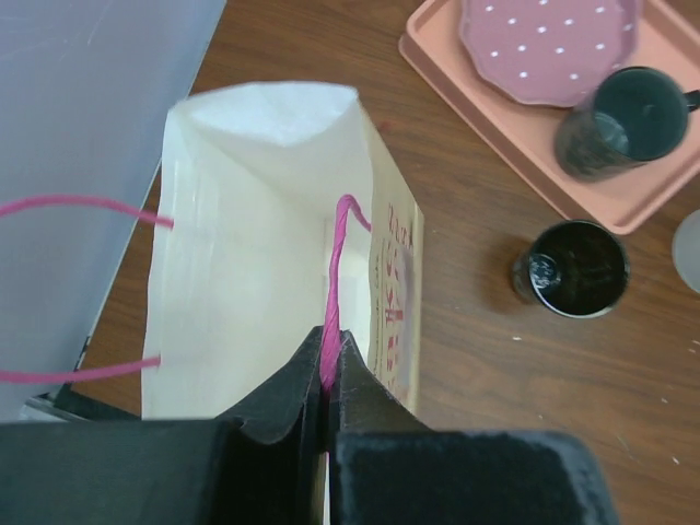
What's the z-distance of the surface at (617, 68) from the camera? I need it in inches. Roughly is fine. 18 in
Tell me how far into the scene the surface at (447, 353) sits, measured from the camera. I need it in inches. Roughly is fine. 19 in
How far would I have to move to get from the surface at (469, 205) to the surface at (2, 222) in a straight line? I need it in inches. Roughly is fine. 18 in
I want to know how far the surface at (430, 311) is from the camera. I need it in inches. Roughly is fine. 19 in
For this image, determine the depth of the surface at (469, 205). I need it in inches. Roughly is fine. 19 in
